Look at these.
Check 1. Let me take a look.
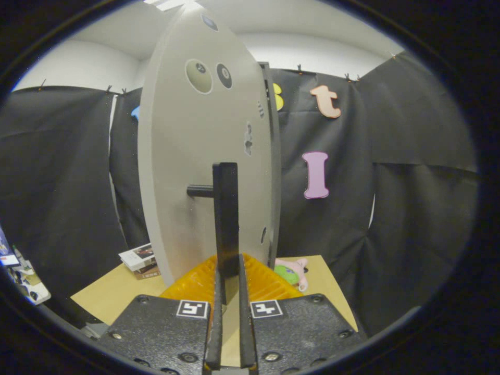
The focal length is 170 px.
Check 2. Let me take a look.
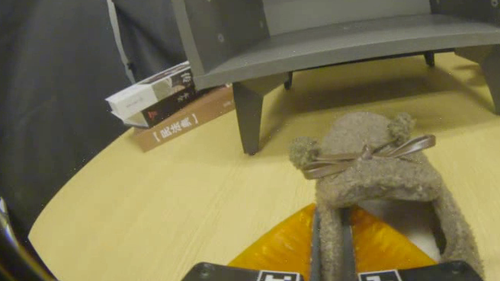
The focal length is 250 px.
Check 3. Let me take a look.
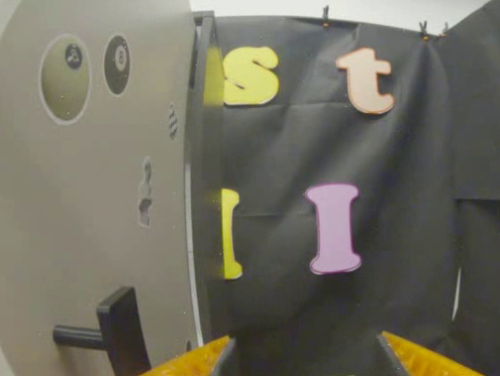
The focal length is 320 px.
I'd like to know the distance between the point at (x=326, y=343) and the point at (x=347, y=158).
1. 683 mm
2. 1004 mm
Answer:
1.
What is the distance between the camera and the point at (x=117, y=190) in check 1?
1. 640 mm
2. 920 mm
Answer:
2.
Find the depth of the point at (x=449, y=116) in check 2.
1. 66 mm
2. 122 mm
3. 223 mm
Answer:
3.
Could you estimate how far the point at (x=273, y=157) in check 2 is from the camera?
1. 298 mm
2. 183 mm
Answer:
1.
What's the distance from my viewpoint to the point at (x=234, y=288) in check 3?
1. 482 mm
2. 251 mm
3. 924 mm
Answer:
3.
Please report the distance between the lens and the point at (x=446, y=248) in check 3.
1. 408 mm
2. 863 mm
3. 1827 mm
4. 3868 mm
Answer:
2.
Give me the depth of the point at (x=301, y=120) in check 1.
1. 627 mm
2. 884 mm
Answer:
2.
